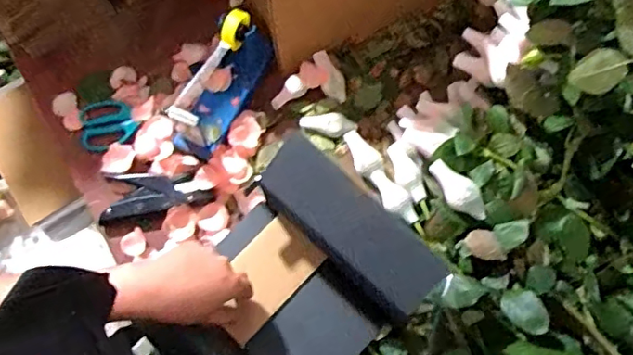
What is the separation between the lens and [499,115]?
66.0 cm

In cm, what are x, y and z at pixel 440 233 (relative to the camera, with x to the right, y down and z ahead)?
(15.4, 6.9, 69.2)

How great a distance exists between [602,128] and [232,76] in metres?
0.496

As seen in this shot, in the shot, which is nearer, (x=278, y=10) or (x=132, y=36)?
(x=278, y=10)

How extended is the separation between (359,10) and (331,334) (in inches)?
18.04

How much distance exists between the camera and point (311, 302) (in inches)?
25.66

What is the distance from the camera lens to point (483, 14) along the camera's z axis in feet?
2.946

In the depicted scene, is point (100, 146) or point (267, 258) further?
point (100, 146)

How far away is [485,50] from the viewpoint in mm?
691

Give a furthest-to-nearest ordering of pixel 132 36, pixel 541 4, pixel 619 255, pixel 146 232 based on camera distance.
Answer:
pixel 132 36, pixel 146 232, pixel 619 255, pixel 541 4

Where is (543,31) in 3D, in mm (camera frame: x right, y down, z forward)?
(218, -140, 533)

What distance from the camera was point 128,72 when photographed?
2.769 ft

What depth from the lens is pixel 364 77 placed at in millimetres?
843

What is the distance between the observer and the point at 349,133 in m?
0.769

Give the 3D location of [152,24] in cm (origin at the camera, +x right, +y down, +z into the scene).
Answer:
(-26.1, -24.4, 88.9)

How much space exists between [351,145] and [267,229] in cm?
17.5

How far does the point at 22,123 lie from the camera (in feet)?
2.883

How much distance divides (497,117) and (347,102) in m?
0.244

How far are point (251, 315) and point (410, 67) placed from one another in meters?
0.455

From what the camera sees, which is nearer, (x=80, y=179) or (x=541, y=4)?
(x=541, y=4)

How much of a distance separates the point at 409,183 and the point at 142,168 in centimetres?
37.5

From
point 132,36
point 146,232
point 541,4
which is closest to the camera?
point 541,4

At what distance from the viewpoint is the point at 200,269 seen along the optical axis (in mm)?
546
